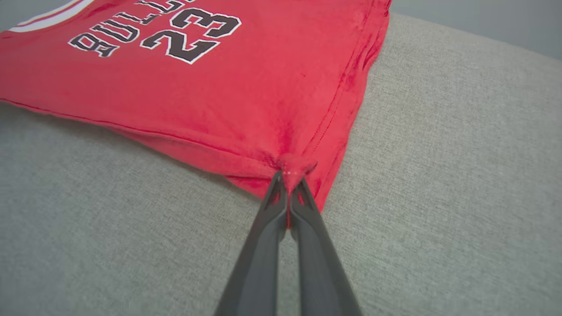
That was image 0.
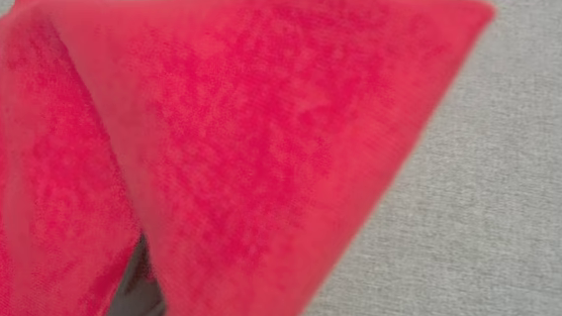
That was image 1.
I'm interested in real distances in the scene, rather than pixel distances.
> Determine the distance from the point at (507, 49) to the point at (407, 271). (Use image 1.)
0.132 m
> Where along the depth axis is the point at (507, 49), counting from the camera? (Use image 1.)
0.278 m
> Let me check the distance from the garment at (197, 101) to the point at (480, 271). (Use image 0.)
0.222 m
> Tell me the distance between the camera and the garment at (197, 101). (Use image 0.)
0.174 m
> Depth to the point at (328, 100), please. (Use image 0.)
0.168 m
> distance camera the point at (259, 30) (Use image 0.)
0.221 m
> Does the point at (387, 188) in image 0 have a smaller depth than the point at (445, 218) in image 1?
yes
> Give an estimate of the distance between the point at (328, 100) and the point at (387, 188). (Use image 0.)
0.077 m
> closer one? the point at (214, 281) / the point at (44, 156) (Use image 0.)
the point at (214, 281)
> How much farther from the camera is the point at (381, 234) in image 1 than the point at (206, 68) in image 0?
0.031 m
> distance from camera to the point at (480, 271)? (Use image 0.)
0.121 m
